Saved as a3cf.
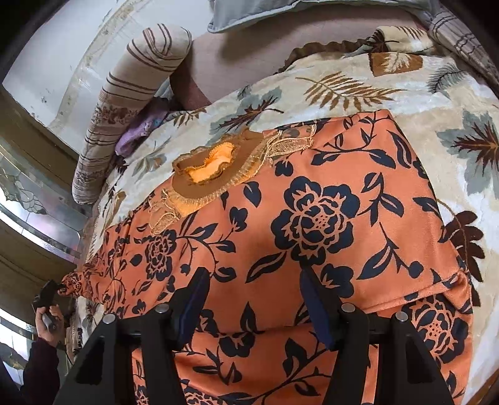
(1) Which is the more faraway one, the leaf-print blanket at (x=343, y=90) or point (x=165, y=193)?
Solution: point (x=165, y=193)
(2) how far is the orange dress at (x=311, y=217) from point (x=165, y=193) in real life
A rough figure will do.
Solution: 25 centimetres
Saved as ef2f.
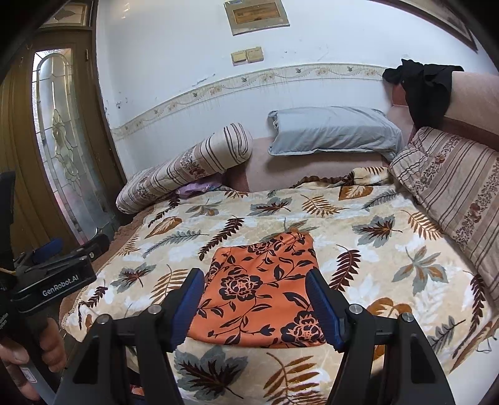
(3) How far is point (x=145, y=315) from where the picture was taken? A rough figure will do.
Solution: 7 centimetres
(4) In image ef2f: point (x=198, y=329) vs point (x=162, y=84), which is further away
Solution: point (x=162, y=84)
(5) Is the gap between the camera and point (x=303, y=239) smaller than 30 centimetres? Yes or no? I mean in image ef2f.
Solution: no
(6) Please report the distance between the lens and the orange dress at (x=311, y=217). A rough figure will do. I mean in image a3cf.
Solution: 15 centimetres
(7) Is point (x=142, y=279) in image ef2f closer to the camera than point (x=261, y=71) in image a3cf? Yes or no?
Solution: no
